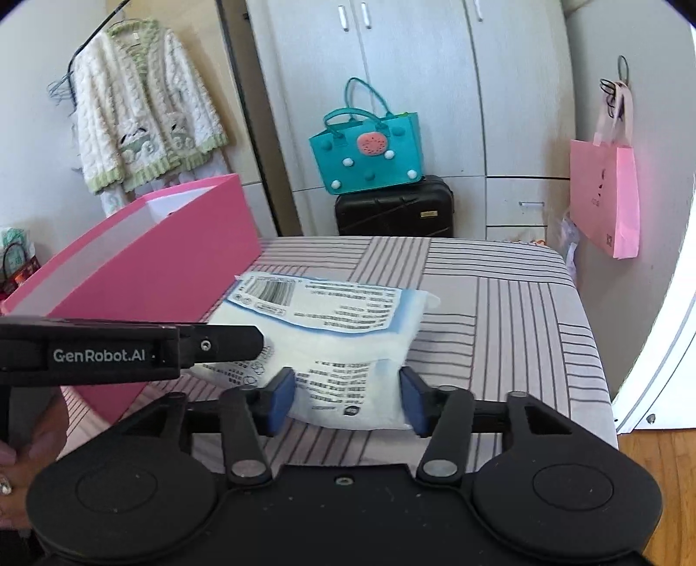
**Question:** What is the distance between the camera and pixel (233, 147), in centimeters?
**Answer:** 118.7

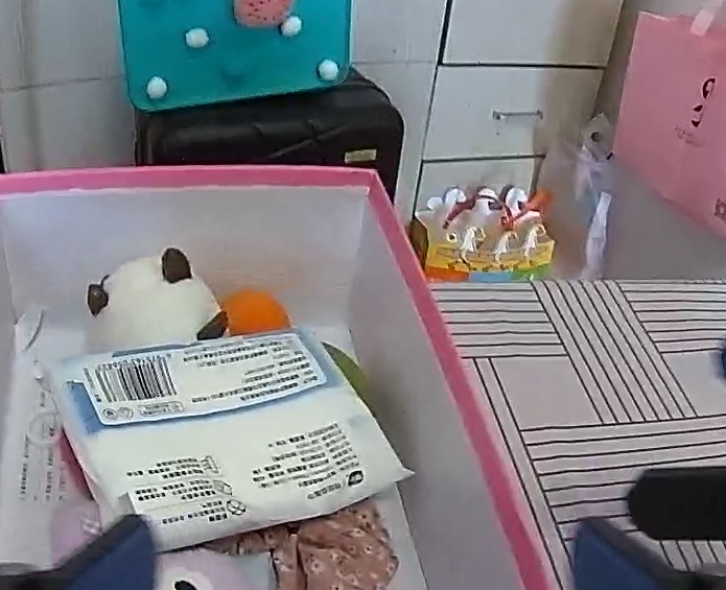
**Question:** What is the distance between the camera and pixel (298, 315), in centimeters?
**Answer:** 45.2

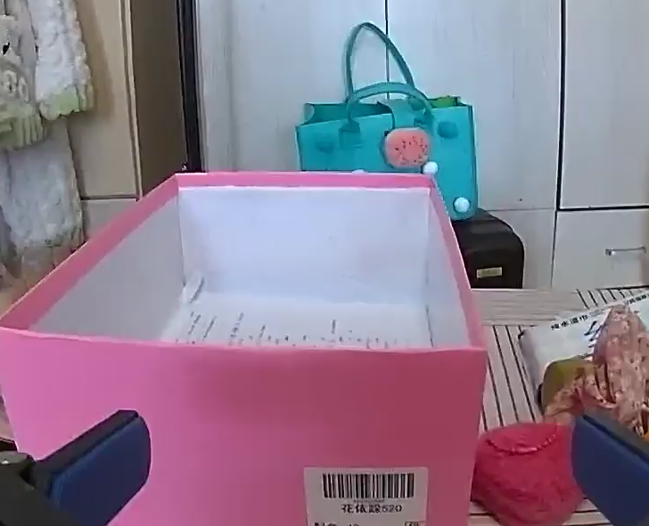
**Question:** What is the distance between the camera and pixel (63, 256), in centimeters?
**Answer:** 128.7

